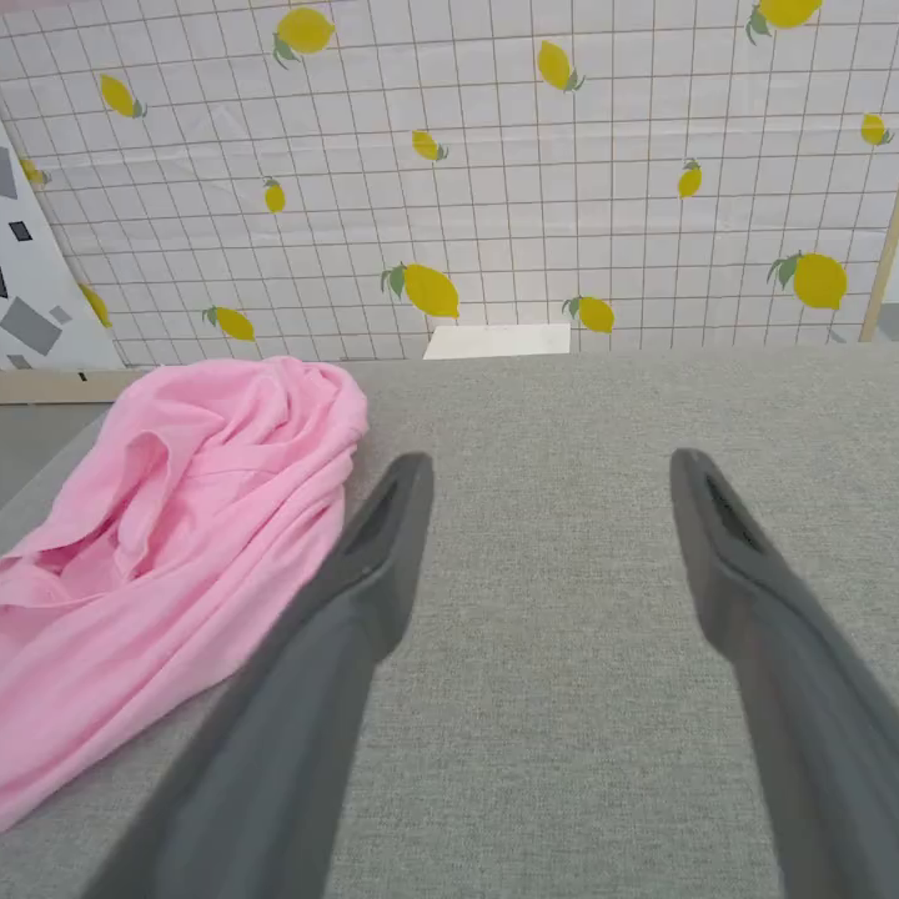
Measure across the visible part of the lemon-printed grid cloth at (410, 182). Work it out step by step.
Real size ~ 121.8 cm
Edges: (30, 182), (898, 182)
Apparent size = 898 - 30 = 868 px
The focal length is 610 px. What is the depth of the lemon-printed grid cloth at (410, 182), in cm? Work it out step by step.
Distance from the camera = focal length * real size / apparent size = 610 * 121.8 / 868 = 85.6 cm
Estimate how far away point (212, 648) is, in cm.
23.0
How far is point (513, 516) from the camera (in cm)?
30.4
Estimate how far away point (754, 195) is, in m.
0.824
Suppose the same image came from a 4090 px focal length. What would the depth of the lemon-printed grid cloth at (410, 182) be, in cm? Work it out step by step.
Distance from the camera = focal length * real size / apparent size = 4090 * 121.8 / 868 = 573.9 cm
